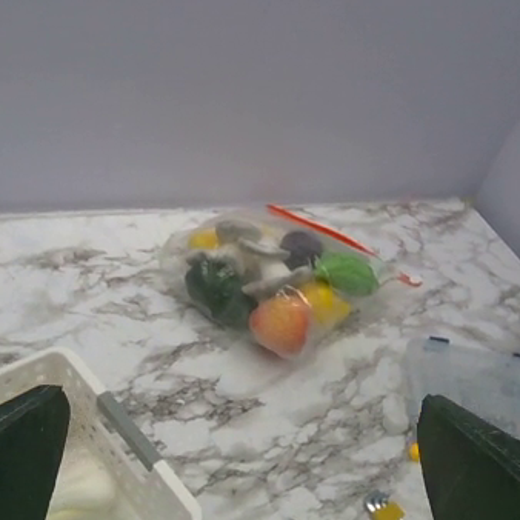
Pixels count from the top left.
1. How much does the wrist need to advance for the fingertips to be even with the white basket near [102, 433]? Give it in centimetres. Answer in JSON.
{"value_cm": 19.2}
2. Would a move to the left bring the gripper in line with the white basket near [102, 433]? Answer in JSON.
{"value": true}
